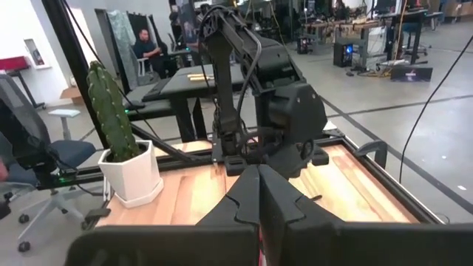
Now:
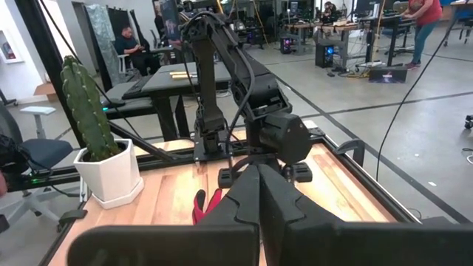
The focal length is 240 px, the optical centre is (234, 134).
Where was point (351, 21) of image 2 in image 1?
[371, 18]
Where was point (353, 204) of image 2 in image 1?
[375, 207]
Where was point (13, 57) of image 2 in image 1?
[42, 63]
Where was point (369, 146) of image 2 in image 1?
[391, 148]
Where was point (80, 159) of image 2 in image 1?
[104, 160]
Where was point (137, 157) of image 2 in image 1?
[157, 158]
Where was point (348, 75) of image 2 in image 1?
[368, 74]
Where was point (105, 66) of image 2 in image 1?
[123, 69]
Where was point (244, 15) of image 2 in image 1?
[260, 16]
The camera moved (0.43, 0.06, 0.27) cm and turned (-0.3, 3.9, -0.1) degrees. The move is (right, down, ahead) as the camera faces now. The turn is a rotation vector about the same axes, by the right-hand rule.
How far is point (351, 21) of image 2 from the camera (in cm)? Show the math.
Match in image 1: (371, 18)
Lens distortion: small
Without the rotation = (371, 18) rotated by (0.3, -3.9, 0.1) degrees = (351, 21)
Parallax in x = 351 − 351 = 0 px, too small to triangulate
Depth ≈ 479.2 cm
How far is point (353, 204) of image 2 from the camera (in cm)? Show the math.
Match in image 1: (375, 207)
Lens distortion: small
Without the rotation = (375, 207) rotated by (0.3, -3.9, 0.1) degrees = (354, 203)
Parallax in x = 354 − 353 = 1 px, too small to triangulate
Depth ≈ 54.4 cm
